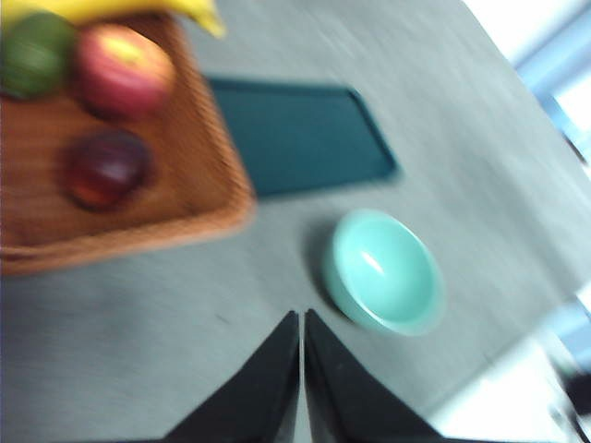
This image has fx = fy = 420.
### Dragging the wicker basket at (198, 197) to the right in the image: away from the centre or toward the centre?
Toward the centre

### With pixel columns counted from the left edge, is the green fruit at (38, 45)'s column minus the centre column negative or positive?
Negative

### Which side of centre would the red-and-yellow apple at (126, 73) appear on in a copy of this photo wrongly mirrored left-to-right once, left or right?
Right

